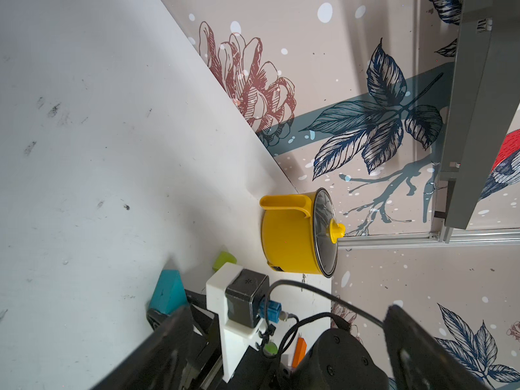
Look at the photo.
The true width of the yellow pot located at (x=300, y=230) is seventeen centimetres.
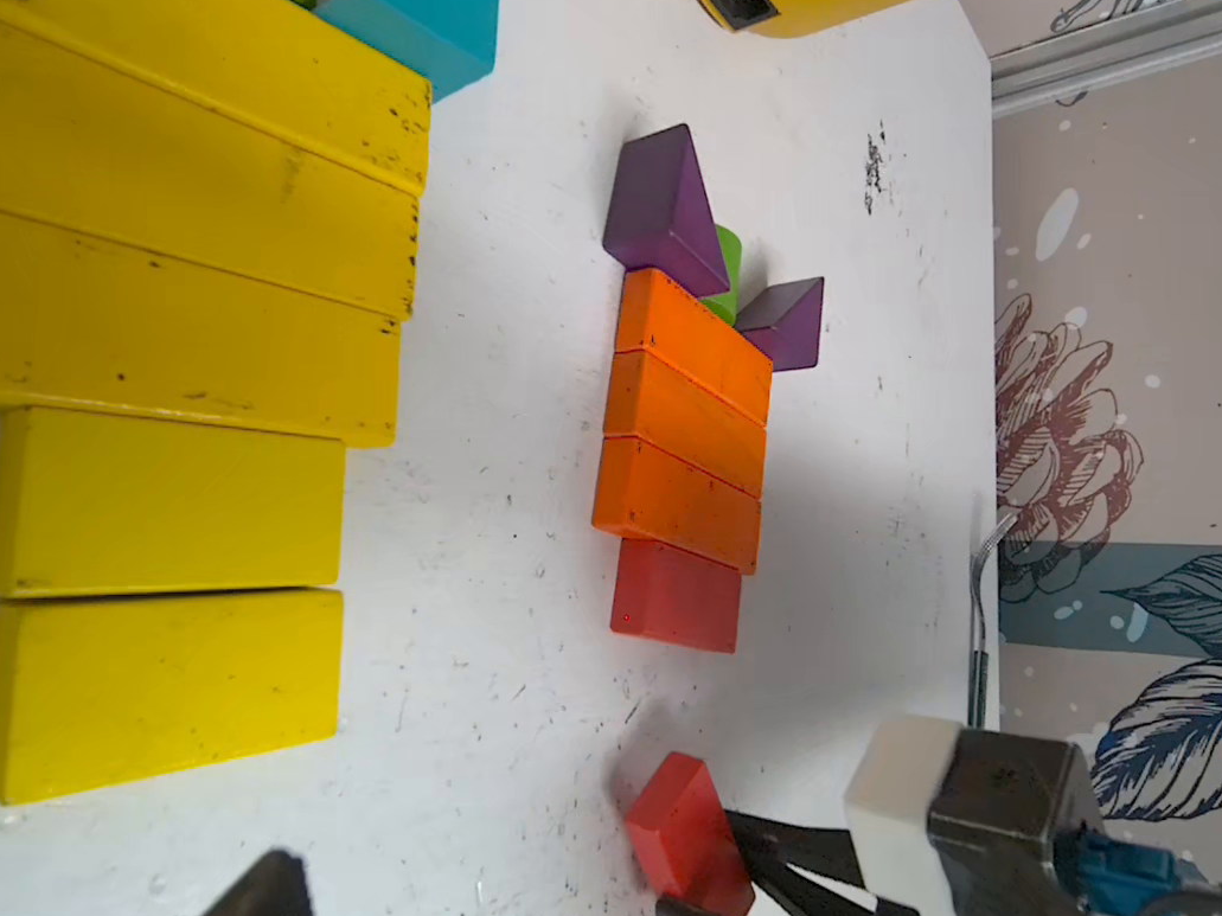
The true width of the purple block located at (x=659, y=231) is four centimetres.
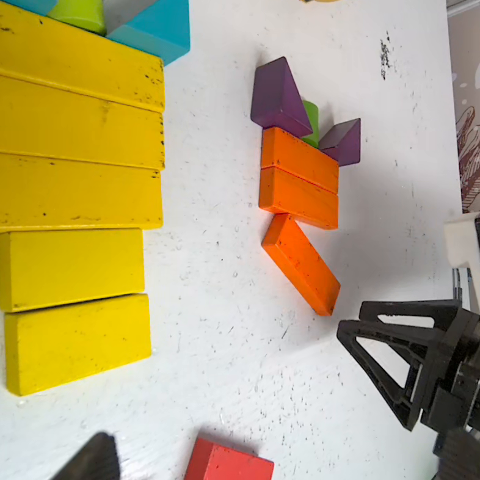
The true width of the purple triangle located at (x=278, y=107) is four centimetres.
